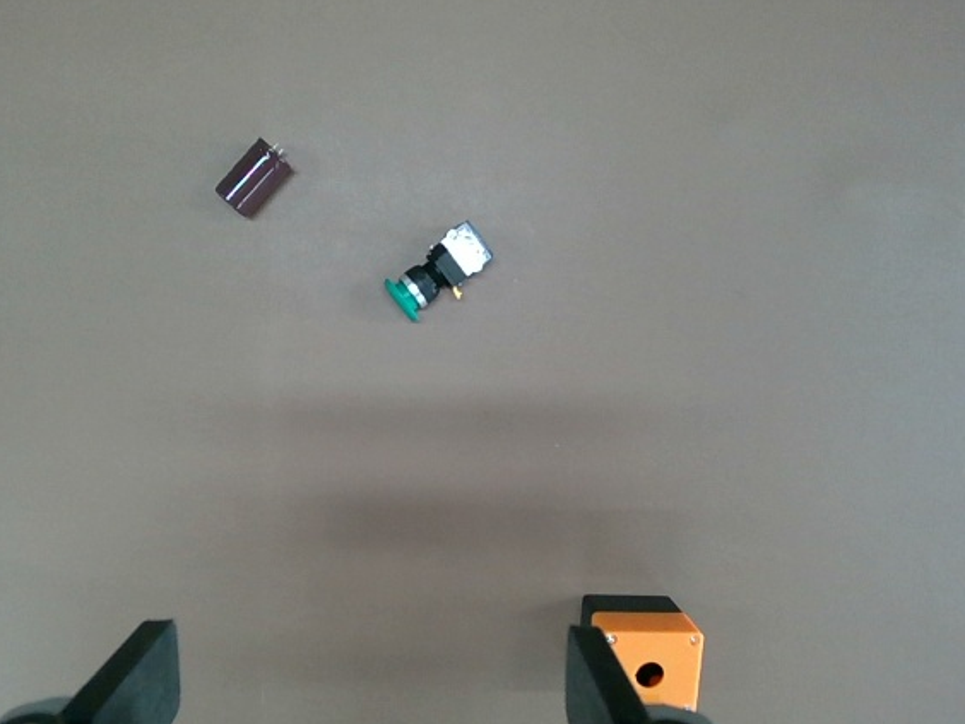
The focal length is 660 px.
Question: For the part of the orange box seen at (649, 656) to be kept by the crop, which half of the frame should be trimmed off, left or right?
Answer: Left.

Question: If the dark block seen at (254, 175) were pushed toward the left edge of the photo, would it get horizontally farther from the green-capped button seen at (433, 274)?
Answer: Yes.

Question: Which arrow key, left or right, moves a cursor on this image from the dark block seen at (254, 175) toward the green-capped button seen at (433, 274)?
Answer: Right.

